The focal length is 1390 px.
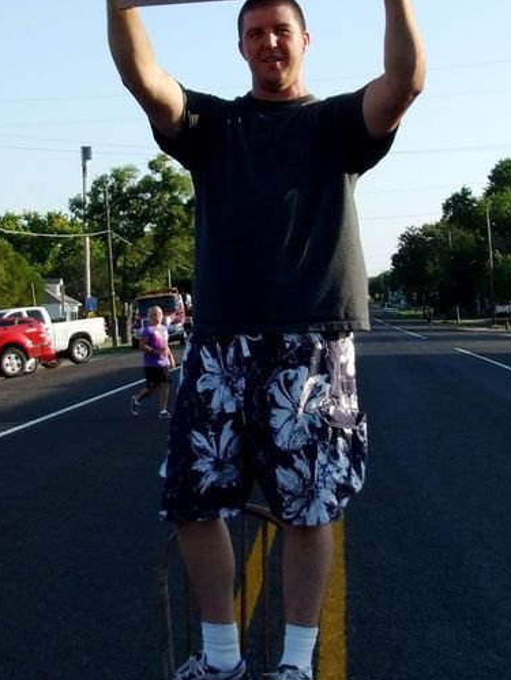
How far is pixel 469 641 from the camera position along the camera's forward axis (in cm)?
605

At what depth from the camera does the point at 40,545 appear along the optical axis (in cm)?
875

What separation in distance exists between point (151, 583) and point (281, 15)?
14.4 ft

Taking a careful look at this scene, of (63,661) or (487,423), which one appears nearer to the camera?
(63,661)

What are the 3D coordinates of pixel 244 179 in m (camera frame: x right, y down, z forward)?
(-0.03, -0.43, 3.69)

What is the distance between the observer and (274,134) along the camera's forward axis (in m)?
3.72

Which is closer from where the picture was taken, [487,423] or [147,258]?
[487,423]

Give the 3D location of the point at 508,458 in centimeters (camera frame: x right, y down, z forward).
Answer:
(233, 108, 1275)

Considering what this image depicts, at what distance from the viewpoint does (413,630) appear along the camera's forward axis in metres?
6.27

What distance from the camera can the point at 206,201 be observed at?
3.73m

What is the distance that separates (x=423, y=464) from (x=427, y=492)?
1817 millimetres

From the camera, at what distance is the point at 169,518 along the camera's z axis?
145 inches

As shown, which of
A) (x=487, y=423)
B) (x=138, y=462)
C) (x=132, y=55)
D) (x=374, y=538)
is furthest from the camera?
(x=487, y=423)

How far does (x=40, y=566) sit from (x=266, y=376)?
4769 millimetres

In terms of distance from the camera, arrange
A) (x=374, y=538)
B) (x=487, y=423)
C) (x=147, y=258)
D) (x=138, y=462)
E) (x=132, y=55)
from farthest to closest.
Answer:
(x=147, y=258), (x=487, y=423), (x=138, y=462), (x=374, y=538), (x=132, y=55)

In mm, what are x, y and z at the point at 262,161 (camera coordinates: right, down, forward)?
(18, -475, 3694)

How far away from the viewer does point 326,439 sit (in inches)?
143

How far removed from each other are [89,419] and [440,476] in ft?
27.0

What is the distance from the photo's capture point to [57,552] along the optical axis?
8.51 m

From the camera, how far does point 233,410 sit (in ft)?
12.0

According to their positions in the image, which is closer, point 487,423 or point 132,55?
point 132,55

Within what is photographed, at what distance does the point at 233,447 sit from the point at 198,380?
0.20 meters

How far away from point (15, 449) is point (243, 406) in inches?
462
